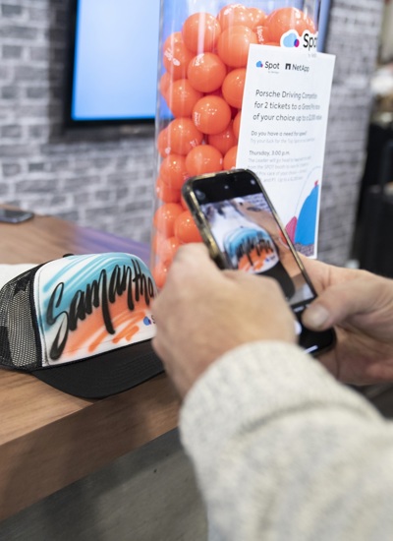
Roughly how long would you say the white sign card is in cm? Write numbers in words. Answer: Twenty-nine centimetres.
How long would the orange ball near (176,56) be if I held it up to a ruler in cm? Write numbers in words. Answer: Six centimetres.
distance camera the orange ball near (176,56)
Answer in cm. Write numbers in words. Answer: One hundred thirty-two centimetres.
